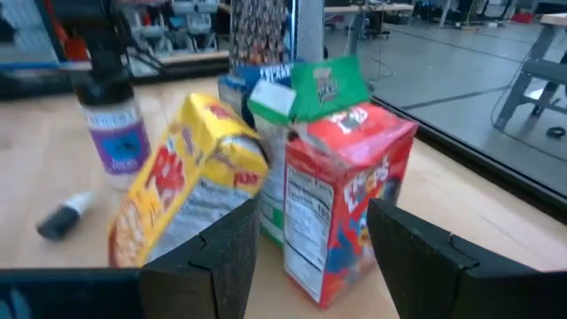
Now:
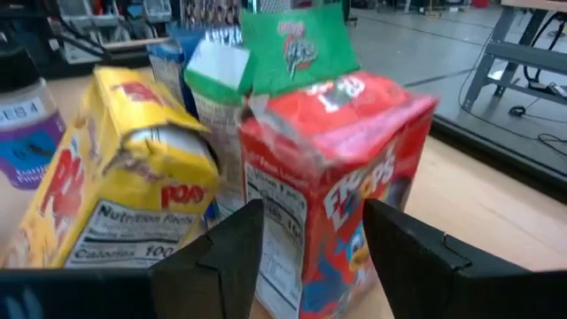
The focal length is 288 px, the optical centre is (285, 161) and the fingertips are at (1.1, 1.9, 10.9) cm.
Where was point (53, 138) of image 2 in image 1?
[140, 138]
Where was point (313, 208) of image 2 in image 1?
[338, 195]
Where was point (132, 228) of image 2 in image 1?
[214, 197]
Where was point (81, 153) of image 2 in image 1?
[177, 149]
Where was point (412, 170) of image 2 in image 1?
[401, 173]
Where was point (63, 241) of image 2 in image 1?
[172, 203]
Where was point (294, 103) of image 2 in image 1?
[323, 127]
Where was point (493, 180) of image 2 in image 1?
[492, 194]
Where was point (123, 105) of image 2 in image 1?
[213, 120]
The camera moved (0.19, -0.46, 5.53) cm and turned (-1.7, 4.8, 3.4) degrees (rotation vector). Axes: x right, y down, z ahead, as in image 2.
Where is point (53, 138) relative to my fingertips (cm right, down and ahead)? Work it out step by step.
Match in image 1: (140, 138)
Lens distortion: small
Corrected for the turn = (140, 138) rotated by (1.7, -4.8, -3.4) degrees = (106, 138)
Shift in x = 106 - 53 = 53 px
Pixels from centre = 106 - 285 = -179 px
Depth = (focal length * move right - pixels from centre * move ahead) / shift = (288 * 0.19 - (-179) * 5.53) / 53 = (54.72 - (-989.87)) / 53 = 1044.59 / 53 = 19.7 cm
Right of the camera: about -16.1 cm
Down from the camera: about -1.6 cm
Offset = (right, down, depth) - fingertips = (-16.1, -1.6, 19.7) - (1.1, 1.9, 10.9) = (-17.2, -3.5, 8.8) cm
Between the fingers? no
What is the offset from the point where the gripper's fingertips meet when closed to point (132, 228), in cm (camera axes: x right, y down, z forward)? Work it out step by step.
Match in image 1: (214, 197)
Lens distortion: small
Corrected for the turn = (214, 197) rotated by (1.7, -4.8, -3.4) degrees = (190, 194)
Shift in x = 190 - 132 = 58 px
Pixels from centre = 190 - 285 = -95 px
Depth = (focal length * move right - pixels from centre * move ahead) / shift = (288 * 0.19 - (-95) * 5.53) / 58 = (54.72 - (-525.35)) / 58 = 580.07 / 58 = 10.0 cm
Right of the camera = (x - centre x) * depth / focal length = (132 - 285) * 10.0 / 288 = -5.3 cm
Down from the camera = (y - centre y) * depth / focal length = (228 - 161) * 10.0 / 288 = 2.3 cm
Offset = (right, down, depth) - fingertips = (-5.3, 2.3, 10.0) - (1.1, 1.9, 10.9) = (-6.4, 0.4, -0.9) cm
Between the fingers? no
